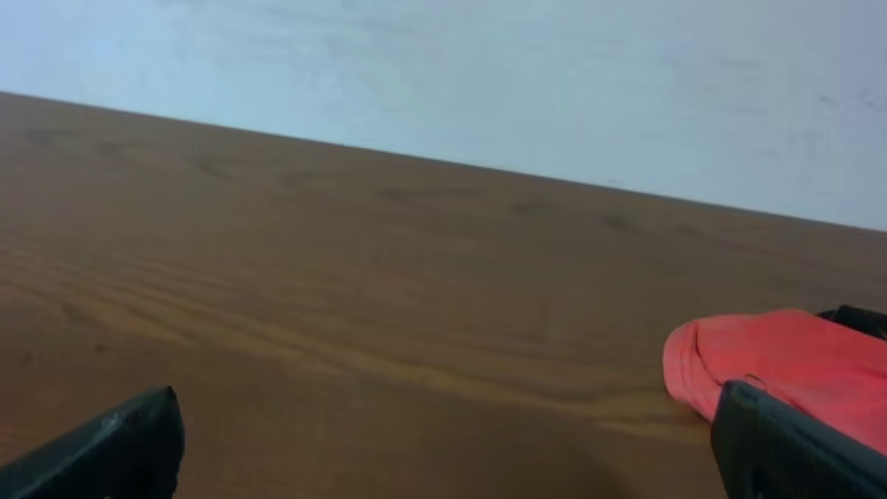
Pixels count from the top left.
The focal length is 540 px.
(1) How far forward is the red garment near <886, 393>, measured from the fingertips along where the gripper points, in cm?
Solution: 17.2
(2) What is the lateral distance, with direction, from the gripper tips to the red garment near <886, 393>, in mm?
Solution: 255 to the right
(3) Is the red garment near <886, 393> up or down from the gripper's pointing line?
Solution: down
